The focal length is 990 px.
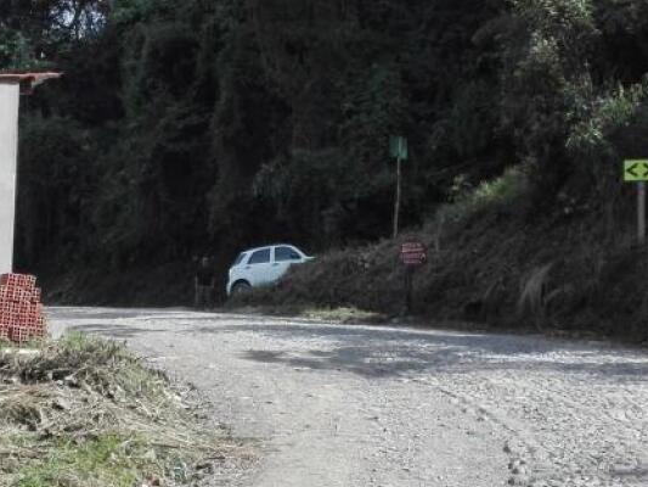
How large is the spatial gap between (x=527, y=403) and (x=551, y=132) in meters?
11.5

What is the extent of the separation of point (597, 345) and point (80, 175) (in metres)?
32.7

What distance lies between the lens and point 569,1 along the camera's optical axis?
20.7m

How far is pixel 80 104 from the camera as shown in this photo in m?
47.2

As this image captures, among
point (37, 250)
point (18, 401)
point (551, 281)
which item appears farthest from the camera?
point (37, 250)

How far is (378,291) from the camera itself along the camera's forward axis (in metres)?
24.1

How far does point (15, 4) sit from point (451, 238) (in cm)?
3118

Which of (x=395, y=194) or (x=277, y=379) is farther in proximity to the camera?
(x=395, y=194)

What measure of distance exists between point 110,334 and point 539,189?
10494 mm

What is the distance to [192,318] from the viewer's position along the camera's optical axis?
20722 millimetres

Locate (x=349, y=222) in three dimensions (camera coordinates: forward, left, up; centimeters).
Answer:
(3023, -78, 65)

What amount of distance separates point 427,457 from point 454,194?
20099 millimetres

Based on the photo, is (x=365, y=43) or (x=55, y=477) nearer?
(x=55, y=477)

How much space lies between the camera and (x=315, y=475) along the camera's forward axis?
740 centimetres

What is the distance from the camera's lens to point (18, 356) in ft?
31.6

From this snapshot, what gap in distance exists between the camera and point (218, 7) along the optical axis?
37059mm

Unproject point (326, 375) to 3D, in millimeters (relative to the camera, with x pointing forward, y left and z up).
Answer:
(11906, -29, -1584)

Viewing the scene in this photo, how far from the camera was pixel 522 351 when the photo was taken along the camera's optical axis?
14.4 metres

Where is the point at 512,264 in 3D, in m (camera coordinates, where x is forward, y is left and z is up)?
(21.25, -4.05, -0.46)

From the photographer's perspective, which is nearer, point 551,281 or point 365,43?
point 551,281

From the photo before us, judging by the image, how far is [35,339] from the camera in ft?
38.9

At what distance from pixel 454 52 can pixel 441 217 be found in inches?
322

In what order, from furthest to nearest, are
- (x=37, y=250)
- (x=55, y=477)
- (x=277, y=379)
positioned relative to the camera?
(x=37, y=250) > (x=277, y=379) > (x=55, y=477)
